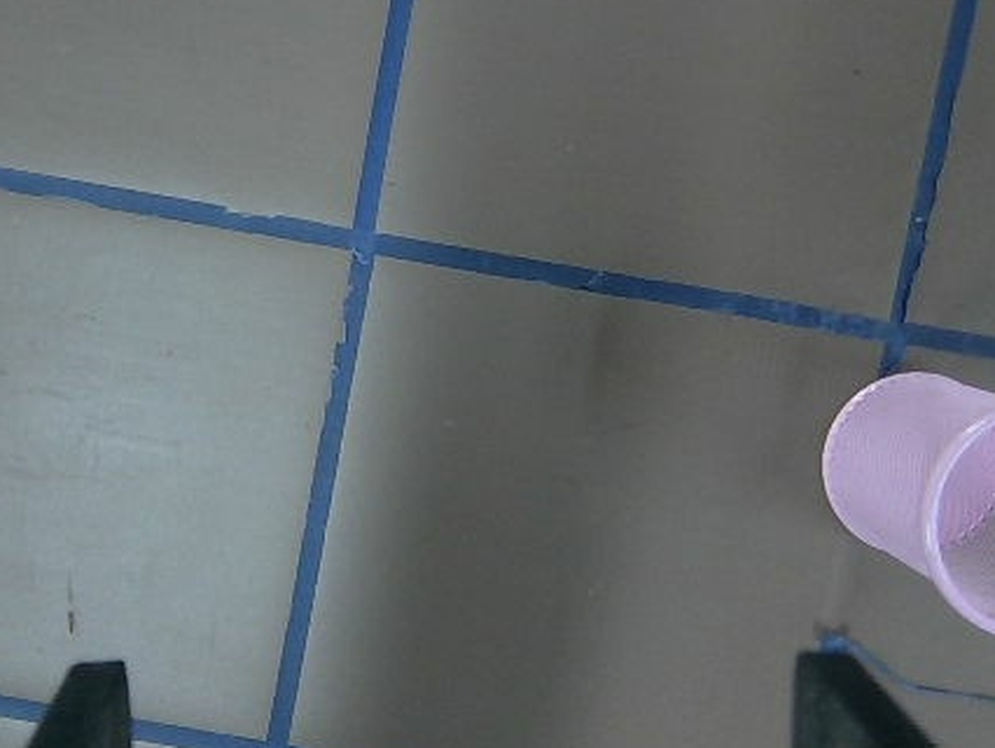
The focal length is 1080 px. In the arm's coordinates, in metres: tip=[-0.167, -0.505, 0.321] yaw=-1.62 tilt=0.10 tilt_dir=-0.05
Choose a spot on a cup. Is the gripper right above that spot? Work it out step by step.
Cup: at (984, 508)
Spot straight below the gripper: (405, 407)
Gap right in the image ~ 0.255 m
Gap up in the image ~ -0.049 m
Image right, in the arm's axes = (cos(yaw), sin(yaw)) = (cos(-1.62), sin(-1.62)) = (-0.049, -0.999)
Image up, in the arm's axes = (-sin(yaw), cos(yaw)) = (0.999, -0.049)
Move = gap right * image right + gap up * image up = 0.255 * (-0.049, -0.999) + (-0.049) * (0.999, -0.049) = (-0.061, -0.252) m
Goal = tip + move = (-0.167, -0.505) + (-0.061, -0.252) = (-0.228, -0.757) m
Distance to move = sqrt((-0.061)**2 + (-0.252)**2) = 0.259 m
Lined up (within 0.02 m)? 0.259 >= 0.02, so no
